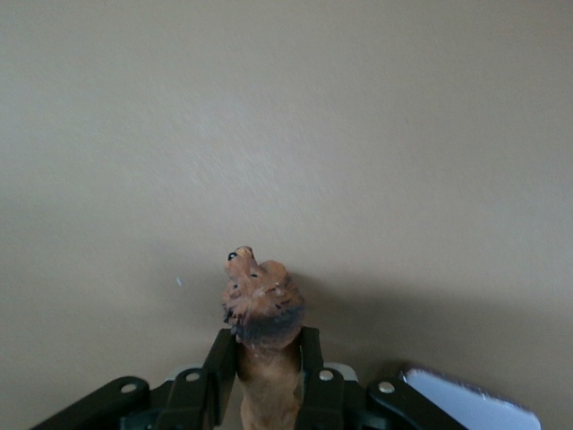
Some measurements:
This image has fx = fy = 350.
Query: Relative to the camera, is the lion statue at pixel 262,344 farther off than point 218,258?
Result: No.
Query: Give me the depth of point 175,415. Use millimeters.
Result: Roughly 90 millimeters from the viewpoint.
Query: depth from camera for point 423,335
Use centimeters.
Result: About 19.7 centimeters from the camera.
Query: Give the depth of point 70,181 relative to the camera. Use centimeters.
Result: About 20.5 centimeters from the camera.
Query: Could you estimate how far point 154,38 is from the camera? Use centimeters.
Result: 20.5 centimeters.
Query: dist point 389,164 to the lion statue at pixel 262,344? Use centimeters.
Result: 12.3 centimeters
